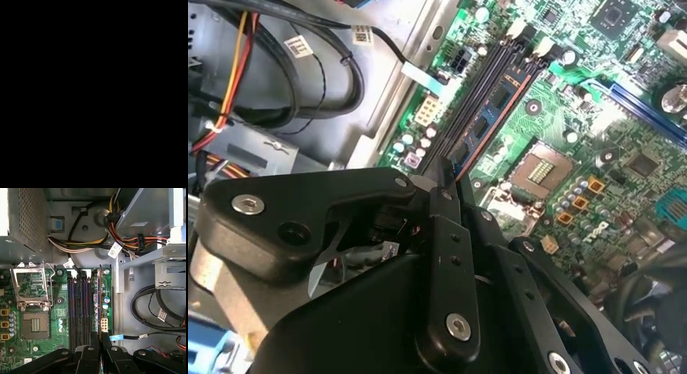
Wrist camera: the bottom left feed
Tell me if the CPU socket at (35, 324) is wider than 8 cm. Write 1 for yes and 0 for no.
0
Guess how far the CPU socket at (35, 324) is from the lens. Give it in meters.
Approximately 0.244 m
